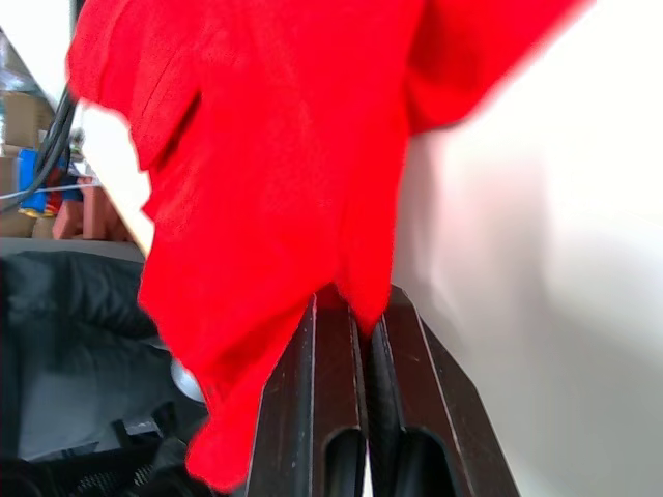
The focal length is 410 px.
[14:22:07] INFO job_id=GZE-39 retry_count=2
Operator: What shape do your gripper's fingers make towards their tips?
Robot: They taper, getting narrower towards the tips.
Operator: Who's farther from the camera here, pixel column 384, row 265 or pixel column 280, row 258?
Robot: Pixel column 280, row 258
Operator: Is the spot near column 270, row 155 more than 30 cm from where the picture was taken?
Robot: No
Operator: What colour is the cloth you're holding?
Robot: Bright red.
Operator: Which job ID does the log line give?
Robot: GZE-39
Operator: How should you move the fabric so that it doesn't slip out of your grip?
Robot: Keep your fingers closed on the pinched part and lift it slowly and smoothly.
